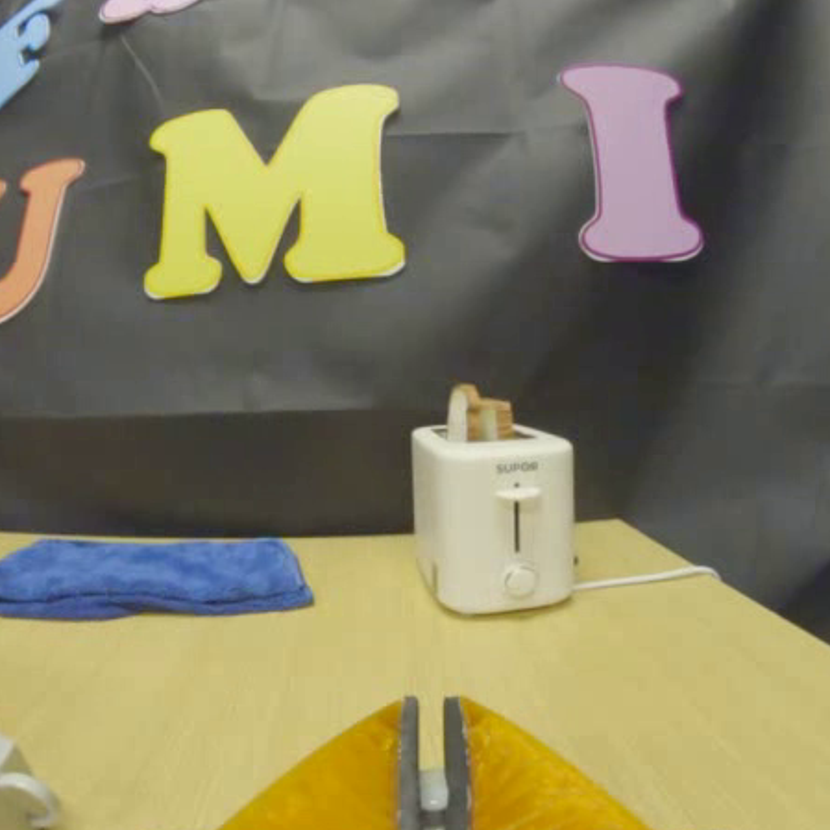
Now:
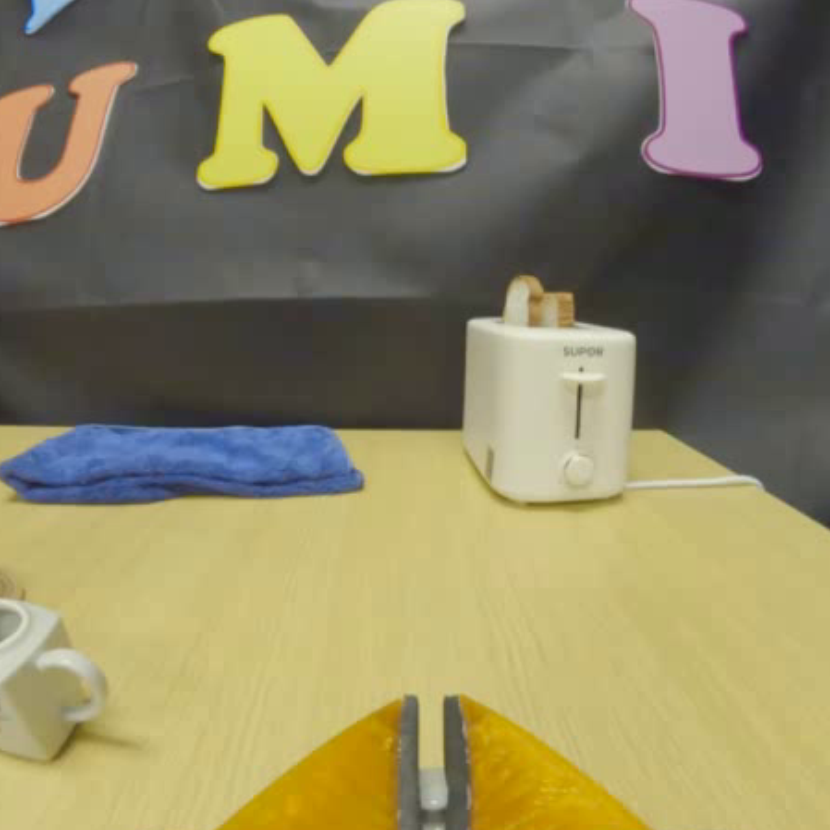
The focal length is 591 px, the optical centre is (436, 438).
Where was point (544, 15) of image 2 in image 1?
[479, 97]
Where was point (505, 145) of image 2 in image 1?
[442, 243]
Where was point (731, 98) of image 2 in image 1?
[668, 172]
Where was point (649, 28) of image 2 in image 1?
[583, 104]
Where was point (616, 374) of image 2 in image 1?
[553, 486]
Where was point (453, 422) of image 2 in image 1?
[406, 527]
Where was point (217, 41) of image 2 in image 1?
[158, 138]
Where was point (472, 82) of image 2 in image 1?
[408, 176]
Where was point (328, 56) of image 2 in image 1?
[265, 155]
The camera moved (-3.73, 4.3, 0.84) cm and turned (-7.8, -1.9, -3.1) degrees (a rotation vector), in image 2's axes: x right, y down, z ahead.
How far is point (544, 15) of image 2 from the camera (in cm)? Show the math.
Match in image 1: (479, 97)
Lens distortion: too large to triangulate
Estimated depth ≈ 57.2 cm
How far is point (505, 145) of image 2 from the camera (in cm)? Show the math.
Match in image 1: (442, 243)
Lens distortion: too large to triangulate
Estimated depth ≈ 62.9 cm
